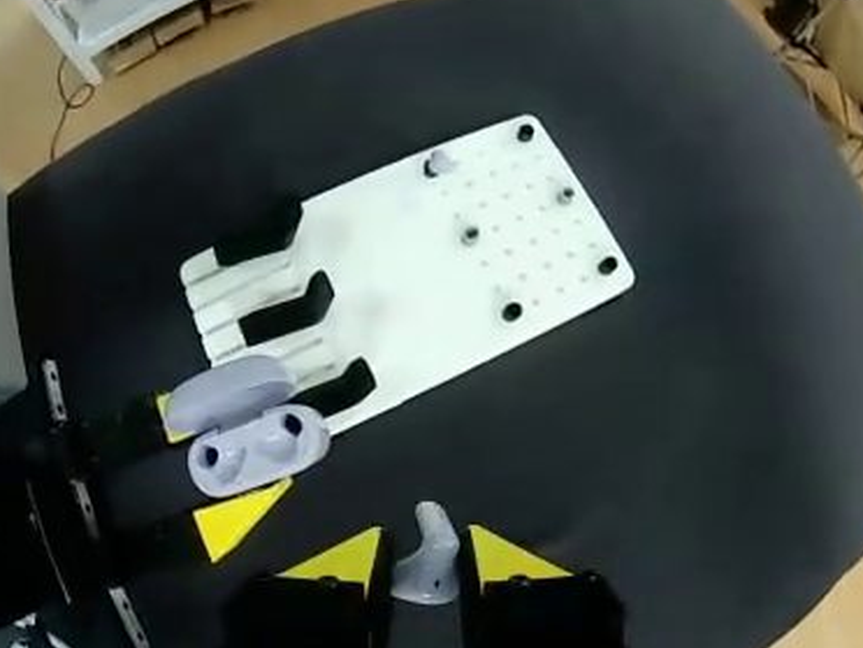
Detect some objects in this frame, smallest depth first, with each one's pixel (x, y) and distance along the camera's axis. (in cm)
1. white plastic board: [455, 256]; 33.1 cm
2. cardboard box: [142, 45]; 115.0 cm
3. cardboard box: [165, 31]; 115.7 cm

